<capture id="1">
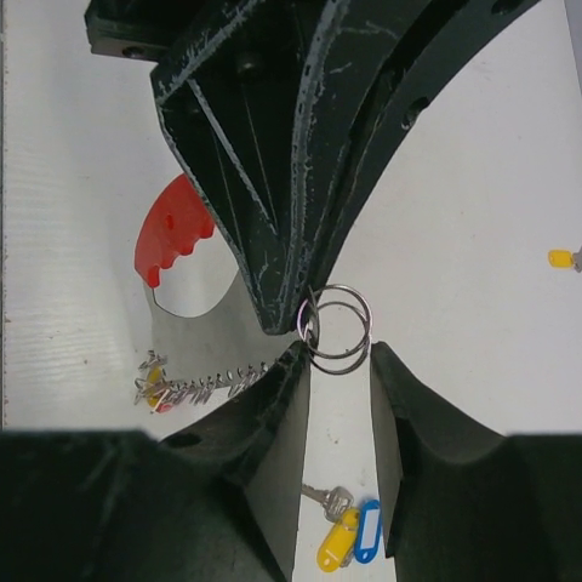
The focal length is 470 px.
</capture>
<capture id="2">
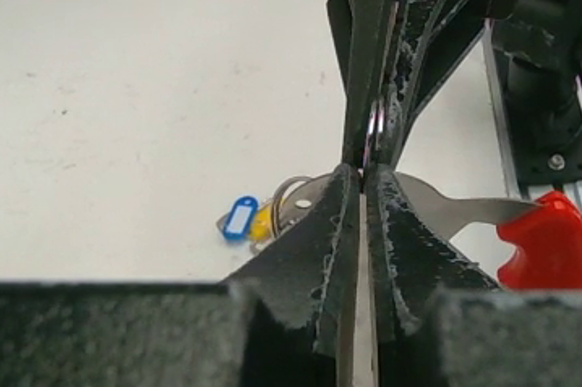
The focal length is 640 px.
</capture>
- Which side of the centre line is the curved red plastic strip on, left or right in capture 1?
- left
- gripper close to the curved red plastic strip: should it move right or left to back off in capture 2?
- left
